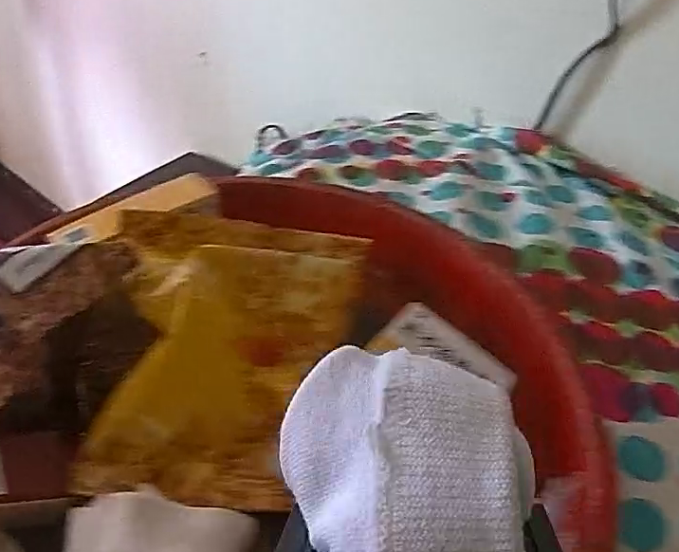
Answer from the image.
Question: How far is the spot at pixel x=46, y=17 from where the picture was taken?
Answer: ~969 millimetres

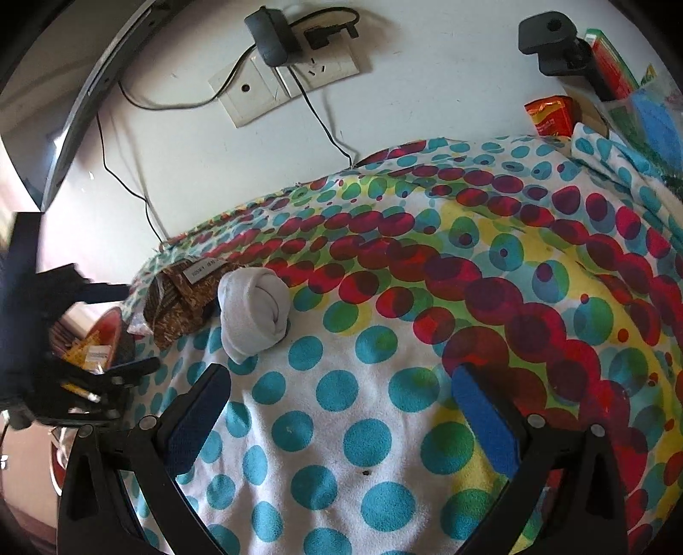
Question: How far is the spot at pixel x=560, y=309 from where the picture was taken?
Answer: ~103 millimetres

